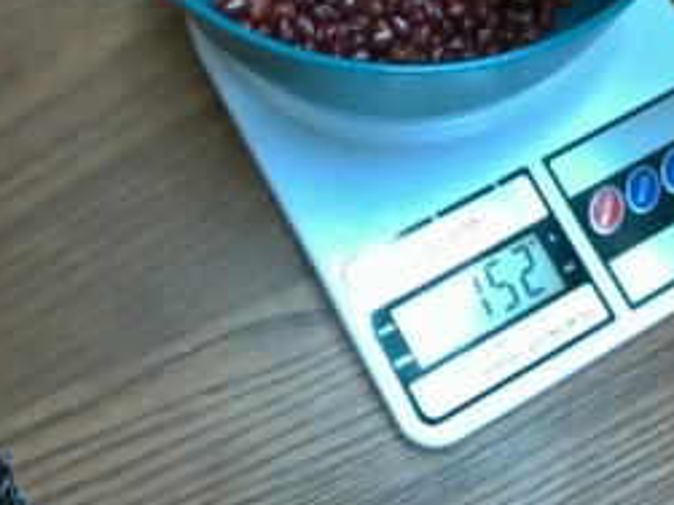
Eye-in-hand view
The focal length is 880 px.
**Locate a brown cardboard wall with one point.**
Not in this picture.

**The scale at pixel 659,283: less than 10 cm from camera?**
Nope.

